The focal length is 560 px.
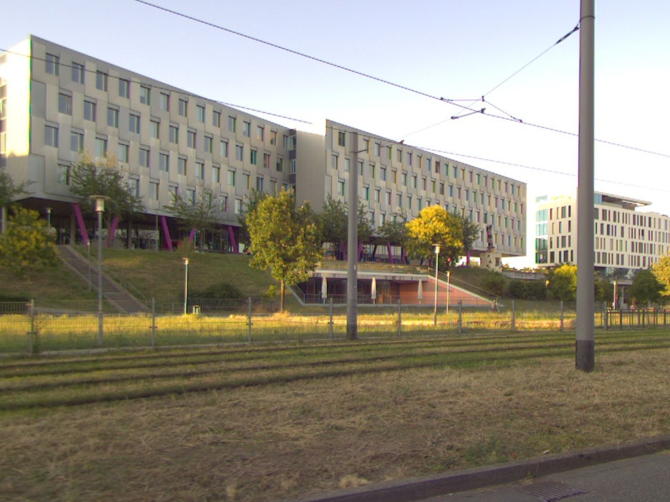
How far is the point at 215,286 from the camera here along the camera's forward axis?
51650 millimetres

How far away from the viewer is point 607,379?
8583 mm

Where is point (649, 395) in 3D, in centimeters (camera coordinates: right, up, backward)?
(433, -191, -728)

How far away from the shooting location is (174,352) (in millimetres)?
12302

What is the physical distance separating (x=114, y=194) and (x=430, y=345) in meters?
54.2

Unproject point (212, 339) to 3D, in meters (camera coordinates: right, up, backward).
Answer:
(-3.23, -2.26, -14.99)

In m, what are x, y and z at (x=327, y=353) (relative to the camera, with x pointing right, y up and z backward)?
(-0.16, -2.09, -11.80)

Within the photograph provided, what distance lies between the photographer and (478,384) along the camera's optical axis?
8.06 m

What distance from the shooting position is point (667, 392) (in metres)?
7.59

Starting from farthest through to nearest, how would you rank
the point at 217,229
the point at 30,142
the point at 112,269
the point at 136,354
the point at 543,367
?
the point at 217,229
the point at 30,142
the point at 112,269
the point at 136,354
the point at 543,367

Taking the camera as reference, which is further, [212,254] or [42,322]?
[212,254]

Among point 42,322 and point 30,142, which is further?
point 30,142

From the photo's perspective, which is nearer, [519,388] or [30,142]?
[519,388]

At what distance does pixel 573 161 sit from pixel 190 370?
7.81 meters

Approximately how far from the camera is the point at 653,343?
13.9 meters

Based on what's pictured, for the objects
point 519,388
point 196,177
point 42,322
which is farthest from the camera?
point 196,177

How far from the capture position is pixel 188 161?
7663 cm

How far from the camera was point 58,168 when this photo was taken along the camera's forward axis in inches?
2523

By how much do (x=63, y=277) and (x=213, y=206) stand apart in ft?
70.3

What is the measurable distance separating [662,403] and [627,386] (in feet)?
4.33

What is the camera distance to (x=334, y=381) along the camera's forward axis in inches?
325

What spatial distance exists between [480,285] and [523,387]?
70716 millimetres

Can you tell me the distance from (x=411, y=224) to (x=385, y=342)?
205ft
